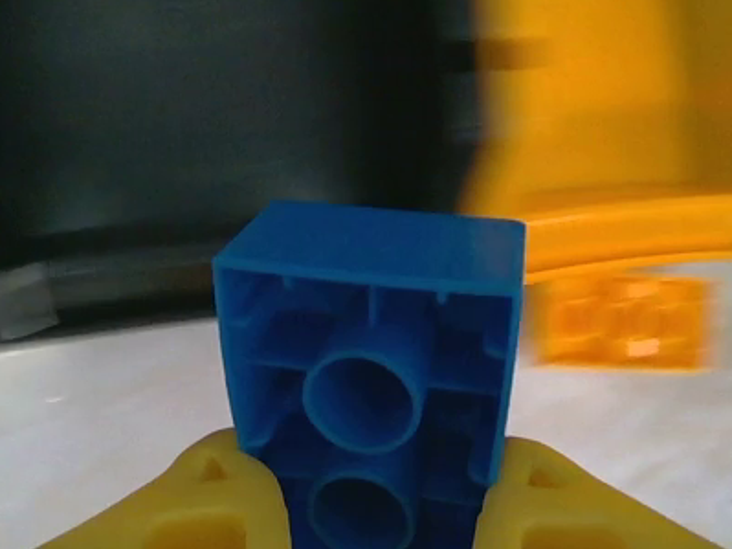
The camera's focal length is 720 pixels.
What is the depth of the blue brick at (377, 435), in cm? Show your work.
True size ≈ 3.0 cm
Edges: (237, 426), (501, 444)
Apparent size = sqrt((501 - 237)^2 + (444 - 426)^2) = 265 px
Distance = focal length * true size / apparent size = 720 * 3.0 / 265 = 8.2 cm
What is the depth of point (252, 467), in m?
0.083
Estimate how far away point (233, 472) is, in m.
0.082
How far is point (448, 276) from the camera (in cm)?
7.5
